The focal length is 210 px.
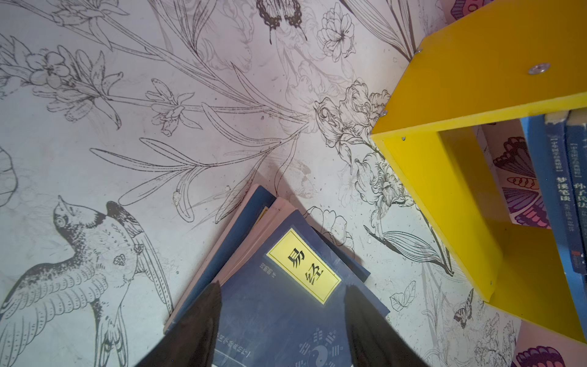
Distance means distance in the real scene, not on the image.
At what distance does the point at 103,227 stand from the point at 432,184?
412 millimetres

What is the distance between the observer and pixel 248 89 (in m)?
0.193

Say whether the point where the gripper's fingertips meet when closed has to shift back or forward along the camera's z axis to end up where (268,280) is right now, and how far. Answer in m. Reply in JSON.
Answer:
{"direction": "forward", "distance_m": 0.086}

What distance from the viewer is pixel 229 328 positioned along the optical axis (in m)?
0.160

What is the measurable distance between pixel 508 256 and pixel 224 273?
2.172ft

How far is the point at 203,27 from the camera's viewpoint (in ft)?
0.570

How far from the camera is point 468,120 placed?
186mm

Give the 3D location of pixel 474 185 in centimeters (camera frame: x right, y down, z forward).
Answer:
(38.0, 1.2, 40.6)

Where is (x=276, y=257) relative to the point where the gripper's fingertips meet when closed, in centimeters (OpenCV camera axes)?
(-0.4, 1.3, 8.7)

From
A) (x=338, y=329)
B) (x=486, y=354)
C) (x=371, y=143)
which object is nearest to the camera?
(x=338, y=329)

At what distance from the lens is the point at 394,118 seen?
0.847 ft

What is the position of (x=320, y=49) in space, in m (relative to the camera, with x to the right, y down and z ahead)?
(0.043, -0.137, 0.233)

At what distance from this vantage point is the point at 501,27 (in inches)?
8.55

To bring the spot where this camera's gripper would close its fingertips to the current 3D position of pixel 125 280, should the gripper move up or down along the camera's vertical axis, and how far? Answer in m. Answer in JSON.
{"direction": "down", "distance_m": 0.018}

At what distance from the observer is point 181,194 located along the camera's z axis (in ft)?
0.550

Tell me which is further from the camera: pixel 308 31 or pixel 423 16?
pixel 423 16

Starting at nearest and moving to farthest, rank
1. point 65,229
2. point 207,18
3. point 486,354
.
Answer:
point 65,229 → point 207,18 → point 486,354

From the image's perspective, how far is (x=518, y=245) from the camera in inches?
18.87

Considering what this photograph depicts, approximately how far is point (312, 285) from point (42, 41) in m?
0.265

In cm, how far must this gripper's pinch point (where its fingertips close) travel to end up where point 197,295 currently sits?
10.2

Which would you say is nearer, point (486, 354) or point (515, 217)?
point (486, 354)

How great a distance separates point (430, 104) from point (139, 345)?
0.341 metres

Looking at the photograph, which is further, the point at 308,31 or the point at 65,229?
the point at 308,31

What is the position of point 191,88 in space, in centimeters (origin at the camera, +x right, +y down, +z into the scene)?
(-7.4, -7.0, 17.0)

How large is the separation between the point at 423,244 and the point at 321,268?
23.8cm

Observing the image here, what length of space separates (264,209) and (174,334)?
0.401ft

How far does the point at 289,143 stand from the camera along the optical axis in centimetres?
21.6
